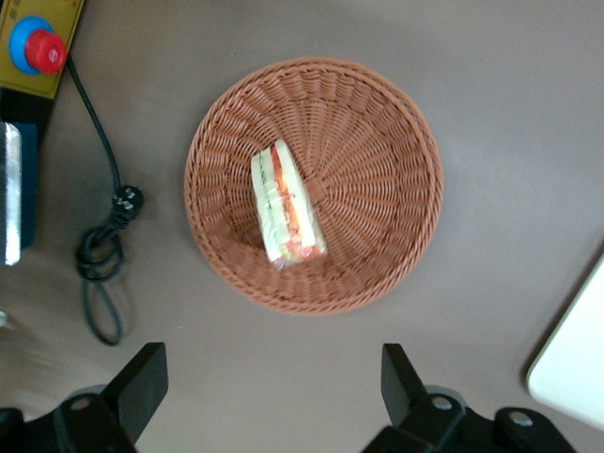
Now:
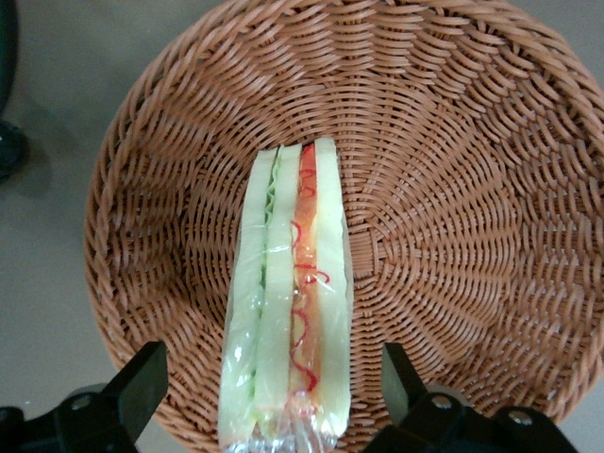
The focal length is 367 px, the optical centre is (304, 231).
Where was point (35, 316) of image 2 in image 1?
[171, 279]
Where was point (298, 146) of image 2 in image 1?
[269, 148]
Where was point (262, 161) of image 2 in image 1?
[254, 160]
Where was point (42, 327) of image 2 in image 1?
[176, 284]
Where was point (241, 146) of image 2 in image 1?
[242, 158]
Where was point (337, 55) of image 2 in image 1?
[271, 101]
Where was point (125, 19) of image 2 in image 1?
[169, 118]
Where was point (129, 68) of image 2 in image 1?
[178, 140]
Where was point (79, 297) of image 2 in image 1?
[189, 262]
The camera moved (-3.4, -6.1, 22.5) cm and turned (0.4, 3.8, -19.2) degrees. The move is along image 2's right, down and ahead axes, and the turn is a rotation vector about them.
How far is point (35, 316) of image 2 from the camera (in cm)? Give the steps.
Match in image 1: (171, 279)
Lens distortion: small
Without the rotation = (171, 279) rotated by (-0.4, -3.8, 19.2) degrees = (134, 231)
Parallax in x = 134 - 35 = 99 px
Pixels from centre = 134 - 304 = -170 px
Depth = (focal length * move right - pixels from centre * move ahead) / parallax = (367 * (-3.4) - (-170) * 22.5) / 99 = (-1247.8 - (-3825)) / 99 = 2577.2 / 99 = 26.0 cm
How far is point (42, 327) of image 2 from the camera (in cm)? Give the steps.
Match in image 1: (176, 284)
Lens distortion: small
Without the rotation = (176, 284) rotated by (-0.4, -3.8, 19.2) degrees = (137, 238)
Parallax in x = 137 - 42 = 95 px
Pixels from centre = 137 - 304 = -167 px
Depth = (focal length * move right - pixels from centre * move ahead) / parallax = (367 * (-3.4) - (-167) * 22.5) / 95 = (-1247.8 - (-3757.5)) / 95 = 2509.7 / 95 = 26.4 cm
